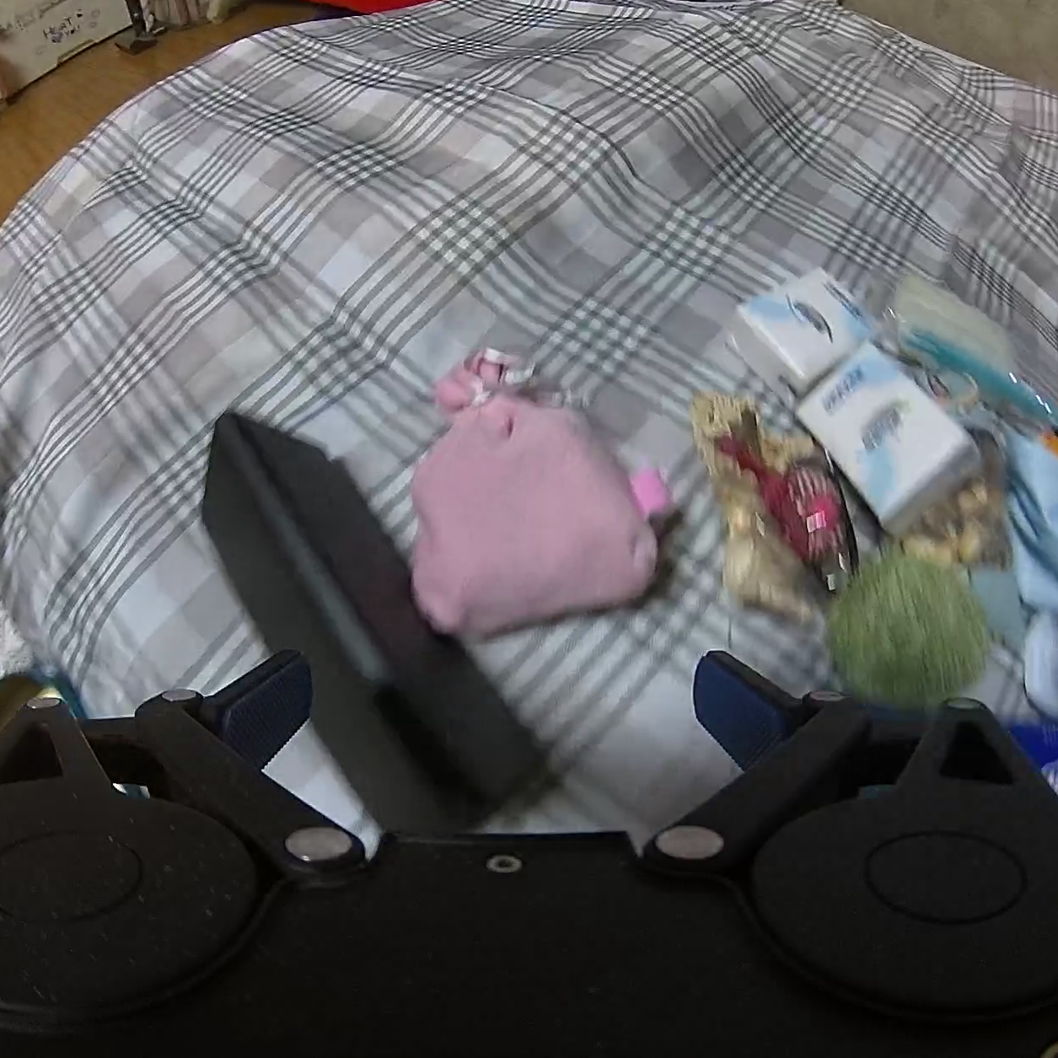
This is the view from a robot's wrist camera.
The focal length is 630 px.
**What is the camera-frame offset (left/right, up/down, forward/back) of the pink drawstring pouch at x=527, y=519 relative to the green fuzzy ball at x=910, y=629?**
13.1 centimetres left, 3.7 centimetres up, 3.2 centimetres forward

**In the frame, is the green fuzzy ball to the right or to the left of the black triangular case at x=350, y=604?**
right

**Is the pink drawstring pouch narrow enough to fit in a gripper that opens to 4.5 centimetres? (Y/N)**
N

